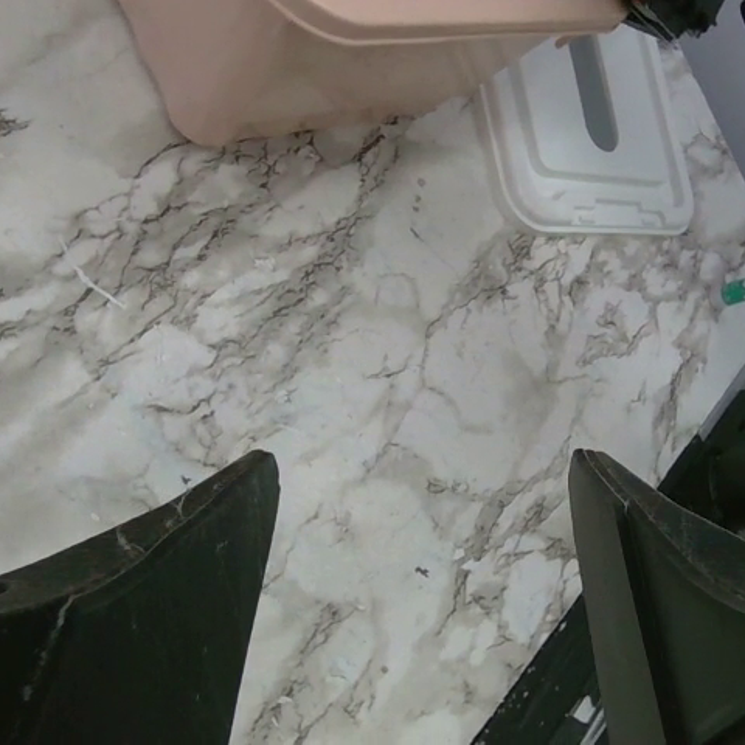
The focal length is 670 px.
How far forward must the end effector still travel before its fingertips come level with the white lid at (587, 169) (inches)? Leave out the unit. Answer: 13.7
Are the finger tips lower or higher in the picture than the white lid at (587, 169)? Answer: lower
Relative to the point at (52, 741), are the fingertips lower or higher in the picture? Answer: higher
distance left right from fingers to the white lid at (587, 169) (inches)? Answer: right by 4.1
